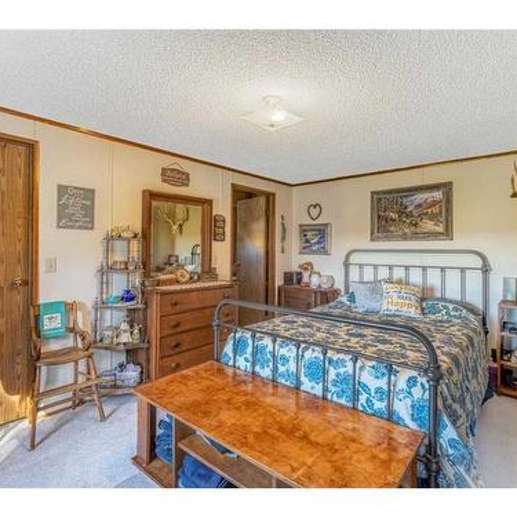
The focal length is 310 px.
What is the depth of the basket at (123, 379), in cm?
272.9
